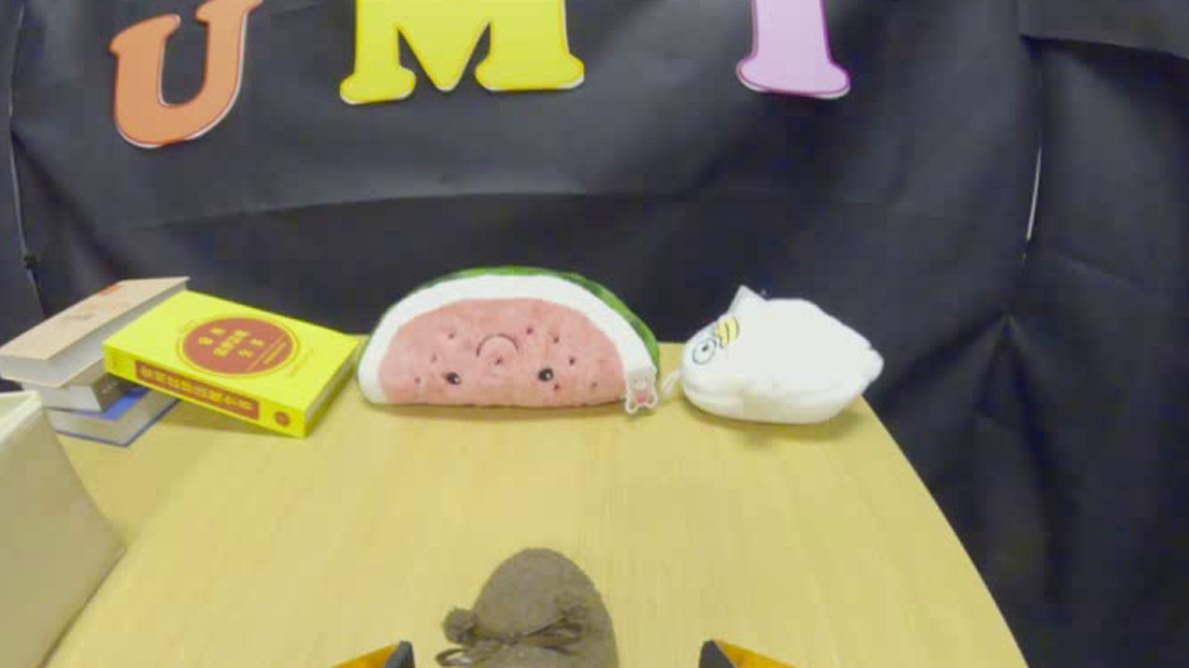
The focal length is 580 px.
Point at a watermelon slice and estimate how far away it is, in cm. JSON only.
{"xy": [509, 346], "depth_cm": 53.9}
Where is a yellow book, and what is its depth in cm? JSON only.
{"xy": [235, 359], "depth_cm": 54.4}
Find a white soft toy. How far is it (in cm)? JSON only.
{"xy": [776, 362], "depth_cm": 50.0}
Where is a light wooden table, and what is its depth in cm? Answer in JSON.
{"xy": [770, 550], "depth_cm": 38.5}
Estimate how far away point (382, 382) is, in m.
0.560
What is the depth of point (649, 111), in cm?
69.4
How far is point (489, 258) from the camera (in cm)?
81.2
